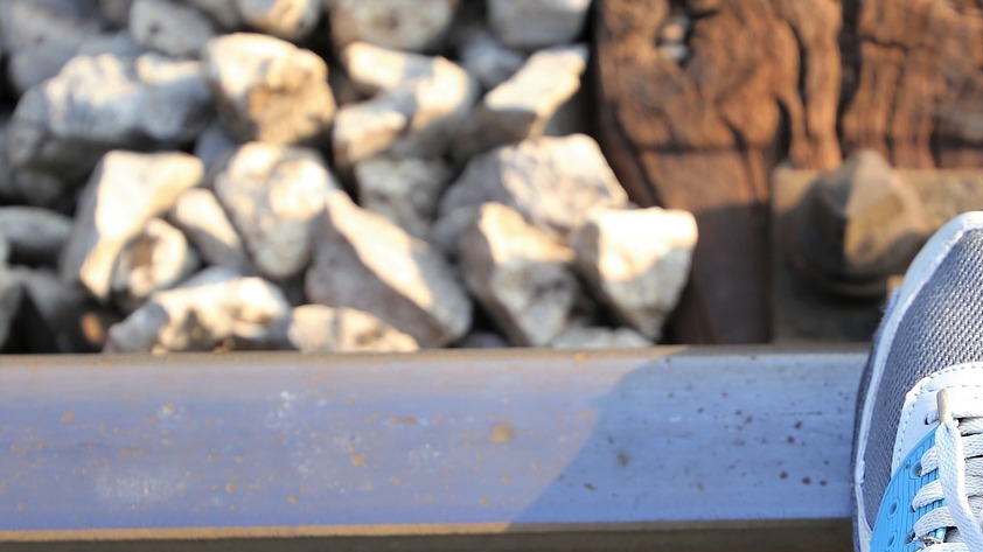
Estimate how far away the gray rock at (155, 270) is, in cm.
105.8
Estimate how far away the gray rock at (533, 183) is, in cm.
105.0
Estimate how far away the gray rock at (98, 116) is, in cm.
109.3
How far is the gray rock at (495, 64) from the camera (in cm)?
109.2
